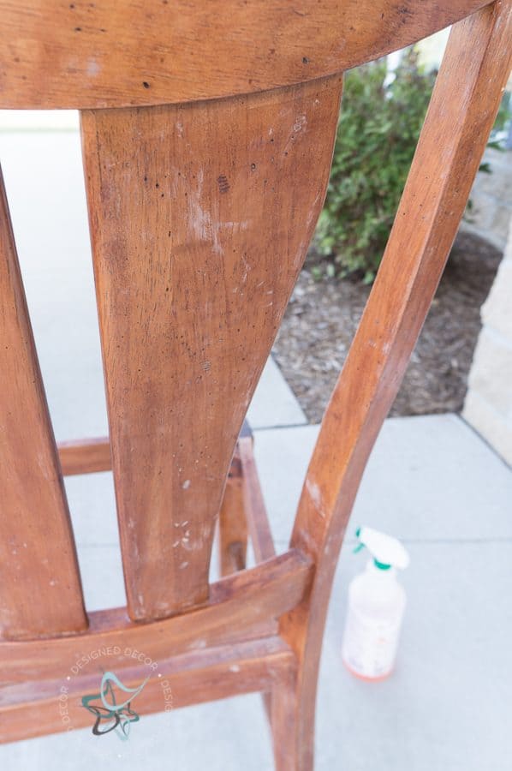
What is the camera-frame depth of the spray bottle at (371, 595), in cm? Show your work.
Edge pixels: (385, 534), (366, 680)
True size across the line of sight ~ 30.5 cm
Apparent size = sqrt((385 - 366)**2 + (680 - 534)**2) = 147 px
Focal length ~ 650 px
Depth = focal length * true size / apparent size = 650 * 30.5 / 147 = 134.9 cm
